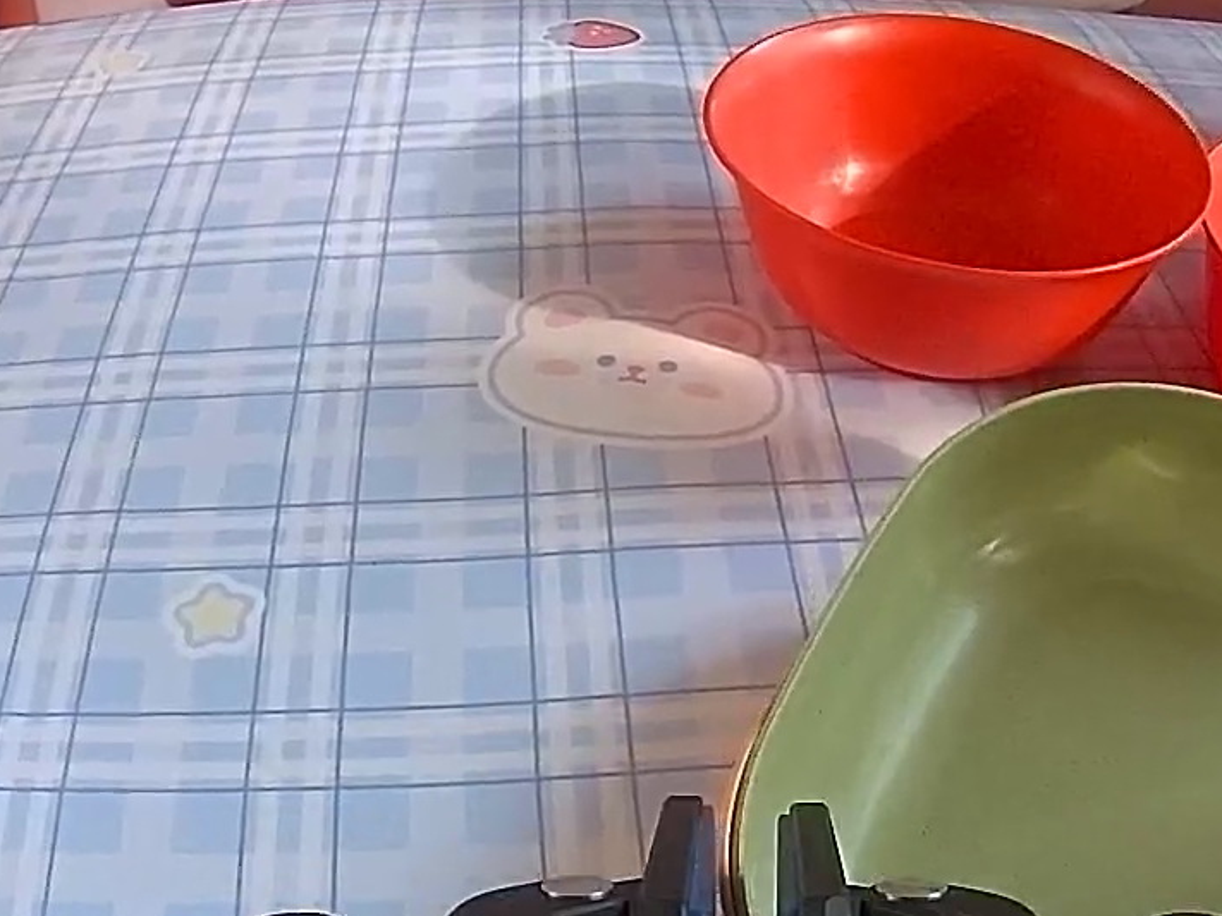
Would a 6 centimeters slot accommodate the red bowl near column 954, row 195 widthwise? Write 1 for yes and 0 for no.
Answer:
0
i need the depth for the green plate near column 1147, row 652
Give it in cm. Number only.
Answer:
21
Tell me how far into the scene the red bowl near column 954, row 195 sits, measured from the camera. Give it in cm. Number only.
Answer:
33
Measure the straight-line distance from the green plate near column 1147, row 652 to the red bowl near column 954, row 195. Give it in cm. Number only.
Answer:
16
